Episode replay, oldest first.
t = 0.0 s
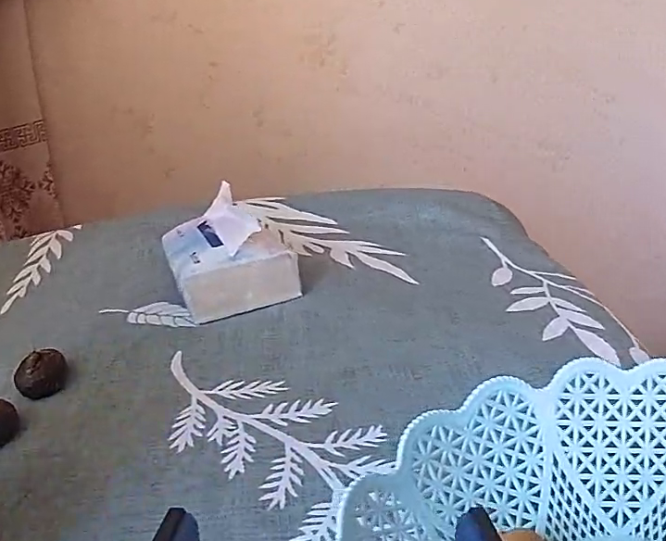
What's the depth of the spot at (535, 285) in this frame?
Around 44.9 cm
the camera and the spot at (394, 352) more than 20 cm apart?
Yes
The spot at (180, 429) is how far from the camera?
Around 31.6 cm
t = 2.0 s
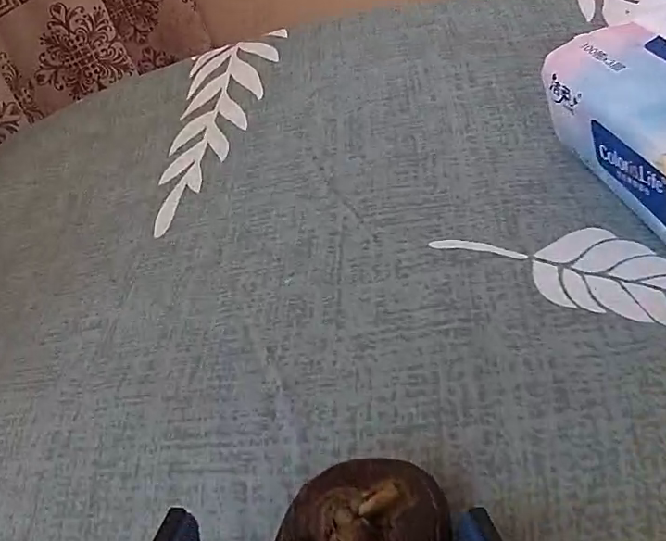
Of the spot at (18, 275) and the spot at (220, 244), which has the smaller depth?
The spot at (220, 244)
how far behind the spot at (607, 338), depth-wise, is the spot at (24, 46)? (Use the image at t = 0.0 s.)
Around 70.9 cm
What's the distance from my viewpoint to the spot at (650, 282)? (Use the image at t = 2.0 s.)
Around 16.3 cm
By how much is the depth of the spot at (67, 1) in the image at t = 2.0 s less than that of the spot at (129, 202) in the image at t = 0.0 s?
69.7 cm
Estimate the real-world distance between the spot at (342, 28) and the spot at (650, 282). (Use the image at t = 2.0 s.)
Around 23.9 cm
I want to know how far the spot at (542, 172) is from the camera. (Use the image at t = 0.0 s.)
Around 125.9 cm
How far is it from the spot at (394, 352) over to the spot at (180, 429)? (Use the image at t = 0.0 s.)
Around 14.8 cm
